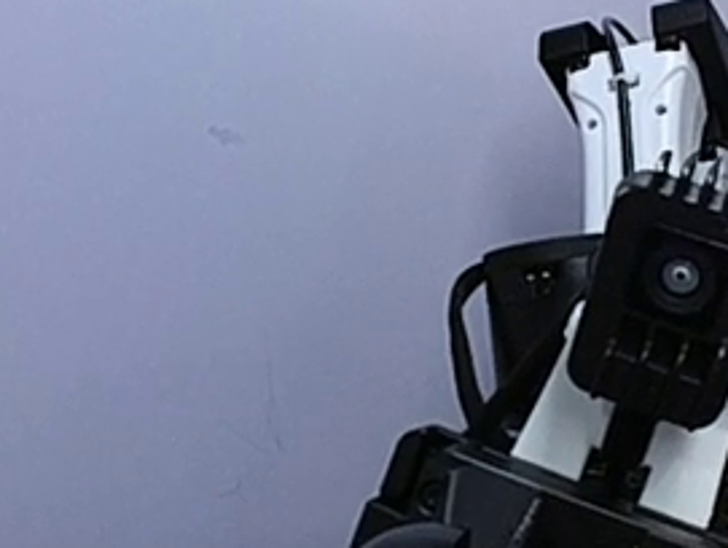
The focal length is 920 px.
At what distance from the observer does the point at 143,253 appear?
721 millimetres

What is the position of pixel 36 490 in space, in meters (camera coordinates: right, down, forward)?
(-0.308, 0.207, 0.819)

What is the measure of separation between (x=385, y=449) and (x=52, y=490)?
319 mm

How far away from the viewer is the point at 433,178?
0.673m

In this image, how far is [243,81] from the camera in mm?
665

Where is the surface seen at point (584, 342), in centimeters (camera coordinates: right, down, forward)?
(4.6, 1.5, 18.9)

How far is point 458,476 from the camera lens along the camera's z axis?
0.633 feet

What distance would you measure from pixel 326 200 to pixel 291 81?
9.2 cm

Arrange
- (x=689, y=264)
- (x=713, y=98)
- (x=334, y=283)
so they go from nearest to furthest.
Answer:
1. (x=689, y=264)
2. (x=713, y=98)
3. (x=334, y=283)

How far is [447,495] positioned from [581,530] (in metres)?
0.031

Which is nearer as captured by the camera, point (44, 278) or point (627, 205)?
point (627, 205)

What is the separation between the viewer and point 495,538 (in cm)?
17.6

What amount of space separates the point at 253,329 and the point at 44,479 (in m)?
0.270

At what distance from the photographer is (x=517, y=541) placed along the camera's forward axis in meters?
0.177

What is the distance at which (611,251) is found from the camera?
18.1 centimetres

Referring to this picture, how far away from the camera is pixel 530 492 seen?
0.190 meters

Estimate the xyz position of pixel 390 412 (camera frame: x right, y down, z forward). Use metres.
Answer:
(0.021, 0.112, 0.742)

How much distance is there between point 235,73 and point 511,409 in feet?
1.528

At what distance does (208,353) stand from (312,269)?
11.7 centimetres

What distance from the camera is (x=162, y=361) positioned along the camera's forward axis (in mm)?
753

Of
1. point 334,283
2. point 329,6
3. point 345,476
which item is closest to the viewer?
point 329,6

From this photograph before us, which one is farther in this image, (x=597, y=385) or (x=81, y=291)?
(x=81, y=291)

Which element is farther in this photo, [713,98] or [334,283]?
[334,283]
